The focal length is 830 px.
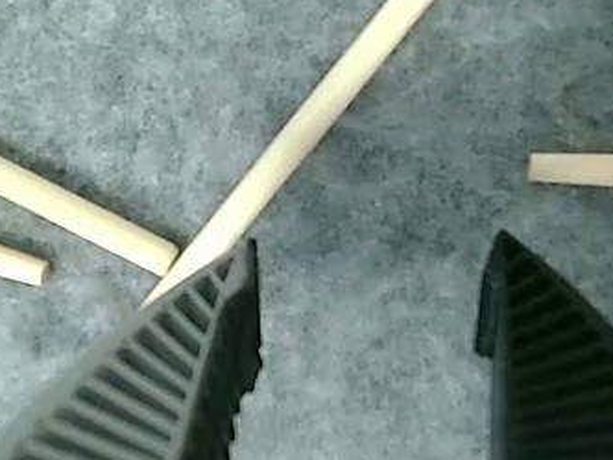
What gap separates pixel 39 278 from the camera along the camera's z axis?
14.5 cm

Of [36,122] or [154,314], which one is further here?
[36,122]

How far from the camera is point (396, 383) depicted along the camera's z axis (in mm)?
145

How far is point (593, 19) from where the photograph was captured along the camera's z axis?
0.424 feet

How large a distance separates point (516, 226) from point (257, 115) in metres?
0.047

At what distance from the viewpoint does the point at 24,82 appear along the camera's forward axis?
142 mm

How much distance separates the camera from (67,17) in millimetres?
139

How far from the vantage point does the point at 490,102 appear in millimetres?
134

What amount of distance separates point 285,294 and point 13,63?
6.0cm

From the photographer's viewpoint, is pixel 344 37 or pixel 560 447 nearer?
pixel 560 447

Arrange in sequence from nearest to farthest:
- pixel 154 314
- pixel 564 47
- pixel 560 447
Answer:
1. pixel 560 447
2. pixel 154 314
3. pixel 564 47

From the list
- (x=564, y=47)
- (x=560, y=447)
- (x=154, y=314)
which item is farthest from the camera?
(x=564, y=47)

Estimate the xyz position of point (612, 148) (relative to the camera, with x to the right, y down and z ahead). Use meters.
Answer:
(0.050, -0.013, 0.133)

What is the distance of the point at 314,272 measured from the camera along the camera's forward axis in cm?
14.3

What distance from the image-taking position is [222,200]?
0.467 ft

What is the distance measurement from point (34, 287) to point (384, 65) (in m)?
0.072

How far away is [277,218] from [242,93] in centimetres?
2.2

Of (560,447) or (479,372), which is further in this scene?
(479,372)

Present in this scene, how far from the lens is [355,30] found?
0.134 metres

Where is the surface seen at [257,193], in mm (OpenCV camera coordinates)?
(-8, -6, 137)

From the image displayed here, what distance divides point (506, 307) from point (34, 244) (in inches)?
3.29

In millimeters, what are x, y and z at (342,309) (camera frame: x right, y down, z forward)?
(6, 14, 144)

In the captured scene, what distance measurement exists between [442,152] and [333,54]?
0.024m
